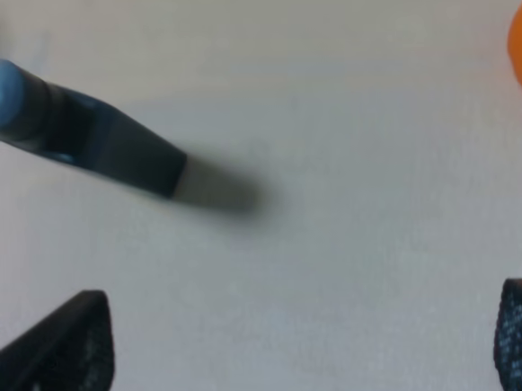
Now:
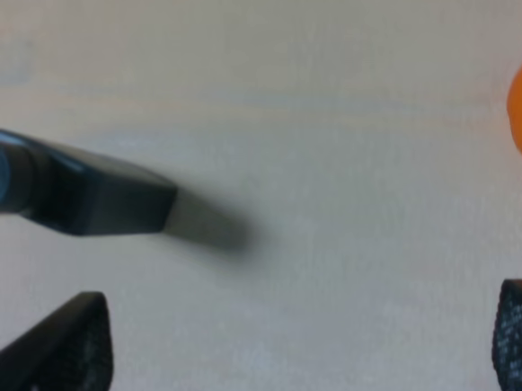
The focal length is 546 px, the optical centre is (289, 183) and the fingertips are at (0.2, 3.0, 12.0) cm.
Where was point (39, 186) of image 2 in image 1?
[51, 115]
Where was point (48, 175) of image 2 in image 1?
[61, 105]
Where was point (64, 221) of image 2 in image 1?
[74, 154]
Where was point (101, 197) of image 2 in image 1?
[112, 135]
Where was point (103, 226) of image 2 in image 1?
[114, 167]
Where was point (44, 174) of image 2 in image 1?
[57, 105]
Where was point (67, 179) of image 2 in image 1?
[80, 112]
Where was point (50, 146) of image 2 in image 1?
[65, 87]
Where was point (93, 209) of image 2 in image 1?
[103, 146]
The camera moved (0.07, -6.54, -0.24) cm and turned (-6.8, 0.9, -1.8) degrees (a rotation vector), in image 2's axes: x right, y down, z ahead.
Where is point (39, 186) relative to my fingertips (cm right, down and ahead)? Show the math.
In image 1: (51, 115)
Lens distortion: small
Without the rotation = (51, 115) rotated by (6.8, -0.9, 1.8) degrees = (38, 39)
Shift in y = 39 − 186 = -147 px
Pixels from centre = 39 − 183 = -144 px
Depth = (focal length × move down − pixels from centre × move ahead) / shift = (546 × (-6.54) − (-144) × (-0.24)) / (-147) = (-3570.84 − 34.56) / (-147) = -3605.4 / (-147) = 24.5 cm
Right of the camera = (x − centre x) × depth / focal length = (39 − 289) × 24.5 / 546 = -11.2 cm
Down from the camera = (y − centre y) × depth / focal length = (186 − 183) × 24.5 / 546 = 0.1 cm
From the fingertips = (right, down, depth) − fingertips = (-11.2, 0.1, 24.5) − (0.2, 3.0, 12.0) = (-11.4, -2.9, 12.5) cm
Between the fingers? no
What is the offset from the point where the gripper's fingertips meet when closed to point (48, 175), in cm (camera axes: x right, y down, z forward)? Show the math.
In image 1: (61, 105)
Lens distortion: small
Without the rotation = (61, 105) rotated by (6.8, -0.9, 1.8) degrees = (49, 29)
Shift in y = 29 − 175 = -146 px
Pixels from centre = 29 − 183 = -154 px
Depth = (focal length × move down − pixels from centre × move ahead) / shift = (546 × (-6.54) − (-154) × (-0.24)) / (-146) = (-3570.84 − 36.96) / (-146) = -3607.8 / (-146) = 24.7 cm
Right of the camera = (x − centre x) × depth / focal length = (48 − 289) × 24.7 / 546 = -10.9 cm
Down from the camera = (y − centre y) × depth / focal length = (175 − 183) × 24.7 / 546 = -0.4 cm
From the fingertips = (right, down, depth) − fingertips = (-10.9, -0.4, 24.7) − (0.2, 3.0, 12.0) = (-11.1, -3.4, 12.7) cm
Between the fingers? no
